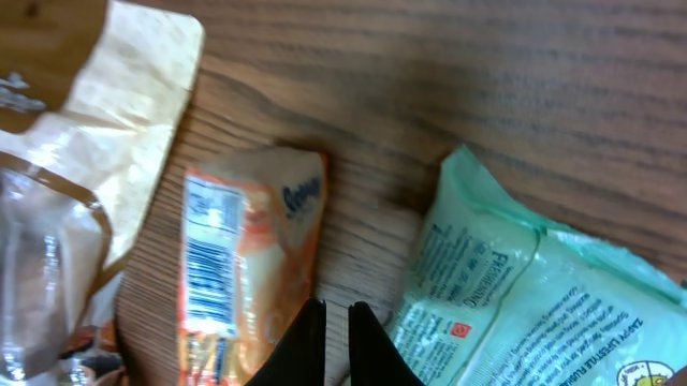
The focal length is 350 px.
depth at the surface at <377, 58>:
11.8 centimeters
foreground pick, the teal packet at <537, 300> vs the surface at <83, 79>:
The teal packet at <537, 300>
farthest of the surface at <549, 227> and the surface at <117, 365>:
The surface at <117, 365>
